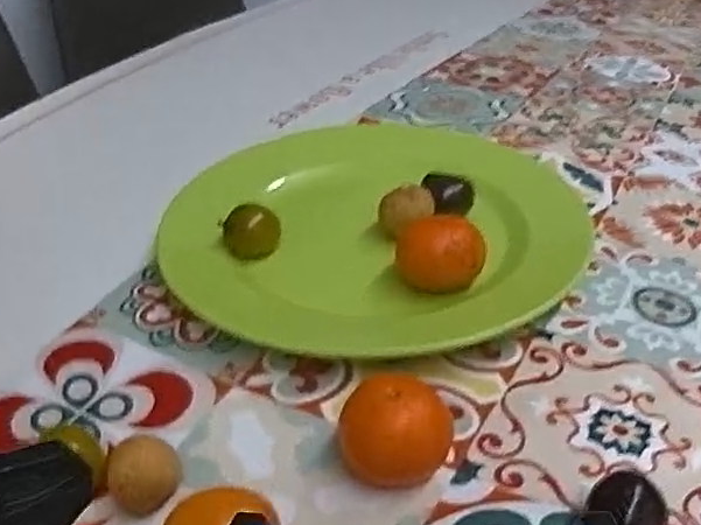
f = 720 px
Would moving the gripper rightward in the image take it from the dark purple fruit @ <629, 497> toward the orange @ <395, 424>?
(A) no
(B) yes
A
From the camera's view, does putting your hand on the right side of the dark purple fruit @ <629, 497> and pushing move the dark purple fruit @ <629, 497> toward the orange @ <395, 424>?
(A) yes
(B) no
A
